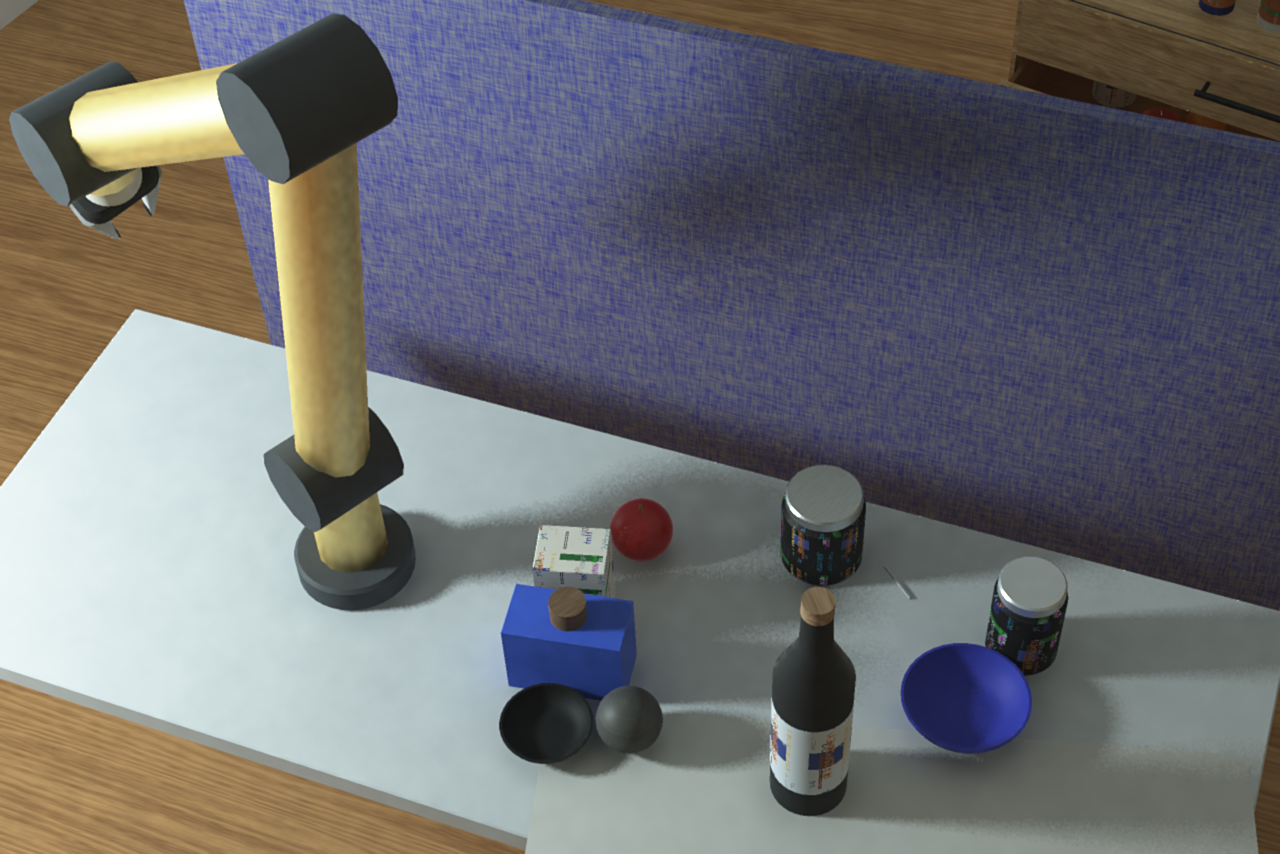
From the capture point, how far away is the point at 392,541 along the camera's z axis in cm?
211.0

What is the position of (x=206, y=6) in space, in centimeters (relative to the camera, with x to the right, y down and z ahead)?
(-51.8, -50.2, 235.2)

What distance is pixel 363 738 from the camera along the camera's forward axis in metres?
1.988

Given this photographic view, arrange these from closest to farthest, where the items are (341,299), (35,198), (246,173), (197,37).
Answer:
(341,299)
(197,37)
(246,173)
(35,198)

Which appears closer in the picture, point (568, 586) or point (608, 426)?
point (568, 586)

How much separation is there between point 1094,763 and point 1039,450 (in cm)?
54.3

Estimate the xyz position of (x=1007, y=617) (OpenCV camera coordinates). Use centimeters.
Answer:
(36.3, 18.8, 194.6)

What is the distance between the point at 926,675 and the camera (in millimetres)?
1994

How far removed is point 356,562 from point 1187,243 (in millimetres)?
938

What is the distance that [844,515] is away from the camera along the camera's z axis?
6.628ft

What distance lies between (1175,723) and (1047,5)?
151.3cm

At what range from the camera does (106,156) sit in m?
1.758

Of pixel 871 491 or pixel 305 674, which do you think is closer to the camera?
pixel 305 674

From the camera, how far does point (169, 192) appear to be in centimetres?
392.1

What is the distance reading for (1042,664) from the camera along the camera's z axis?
1995mm

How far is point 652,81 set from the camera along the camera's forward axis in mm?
2181

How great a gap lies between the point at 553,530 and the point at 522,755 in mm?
230

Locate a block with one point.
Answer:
[569,653]

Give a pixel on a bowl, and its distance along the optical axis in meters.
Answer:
(966, 698), 1.989 meters
